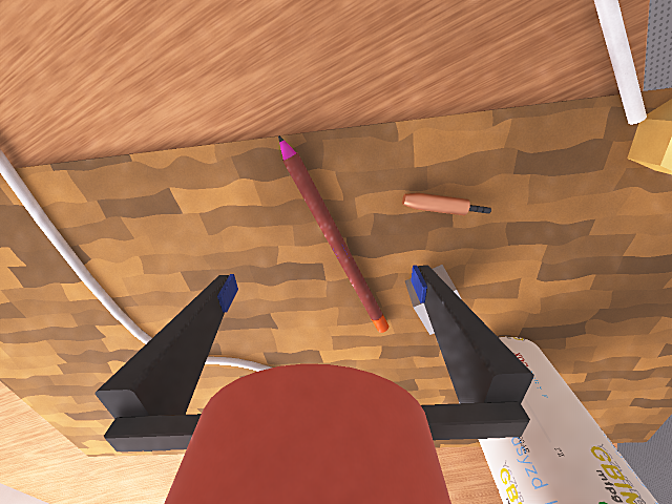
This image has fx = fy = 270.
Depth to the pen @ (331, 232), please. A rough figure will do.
0.15 metres

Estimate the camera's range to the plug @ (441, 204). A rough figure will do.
0.14 metres

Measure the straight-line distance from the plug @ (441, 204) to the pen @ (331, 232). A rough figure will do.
0.06 metres

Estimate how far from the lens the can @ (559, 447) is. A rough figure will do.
0.14 metres

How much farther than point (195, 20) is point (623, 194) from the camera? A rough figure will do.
0.03 metres

